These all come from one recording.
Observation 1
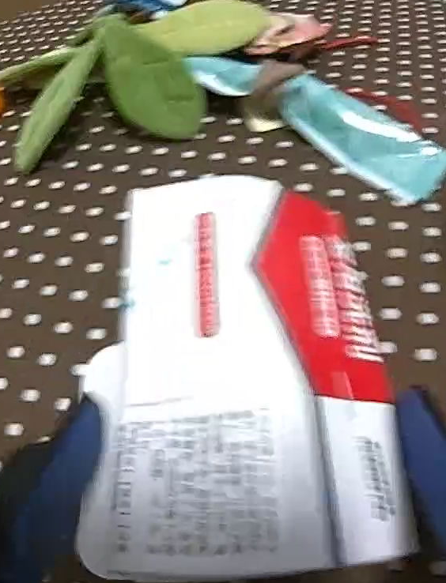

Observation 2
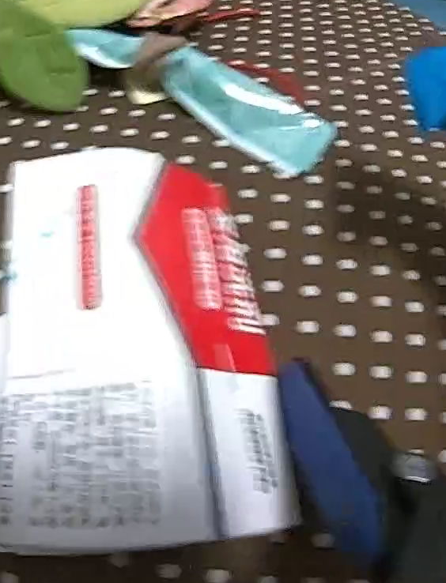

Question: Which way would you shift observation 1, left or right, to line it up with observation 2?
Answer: left

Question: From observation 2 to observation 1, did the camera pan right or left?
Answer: left

